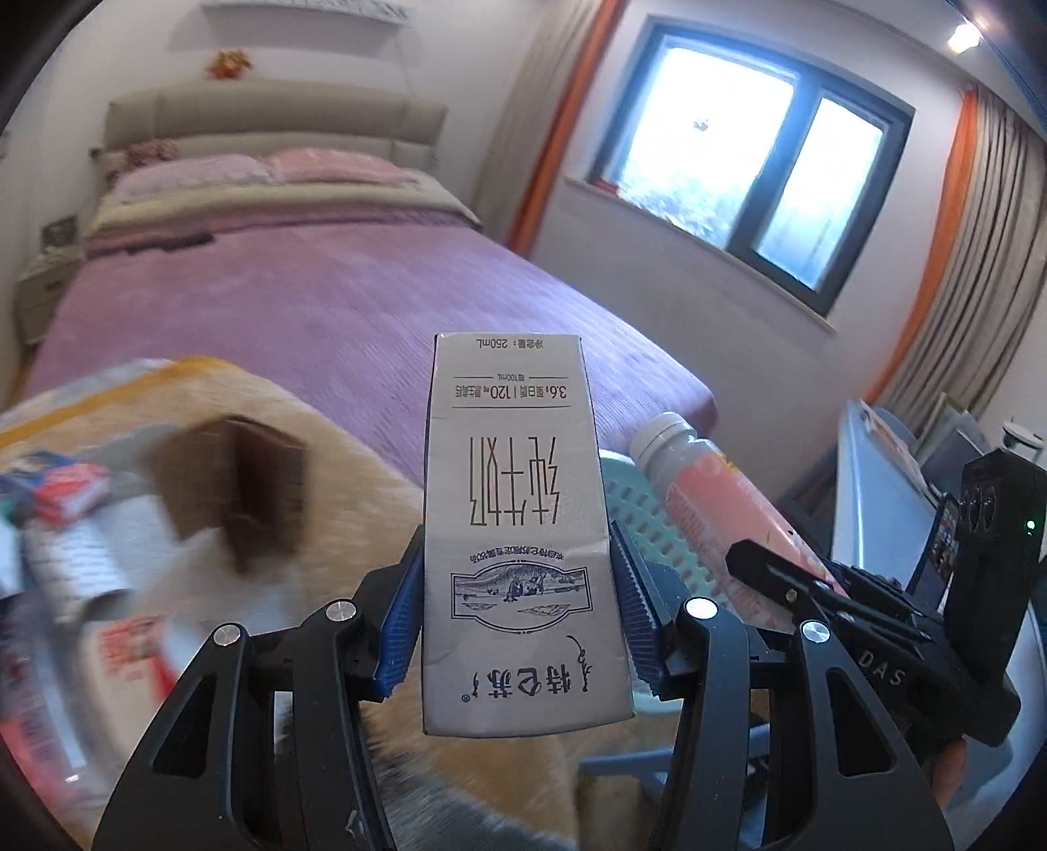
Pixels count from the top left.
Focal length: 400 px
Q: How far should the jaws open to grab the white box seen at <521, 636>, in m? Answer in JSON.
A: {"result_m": 0.048}
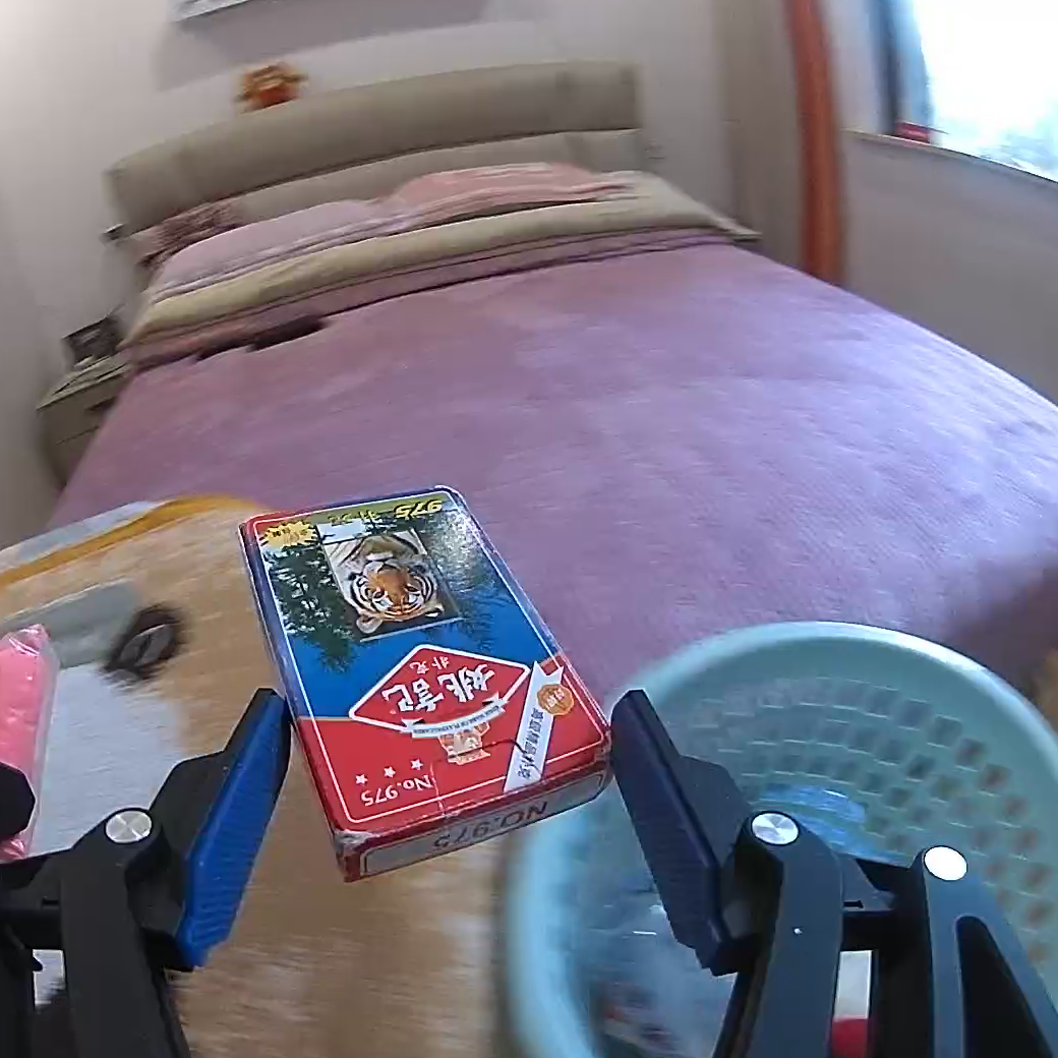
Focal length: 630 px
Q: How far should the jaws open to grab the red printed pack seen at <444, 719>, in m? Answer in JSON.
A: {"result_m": 0.054}
